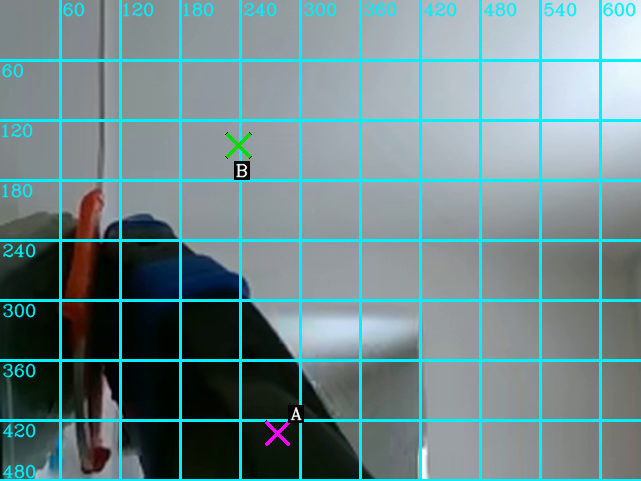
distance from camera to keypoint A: 0.08 meters
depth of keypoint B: 2.24 meters
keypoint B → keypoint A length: 2.19 meters
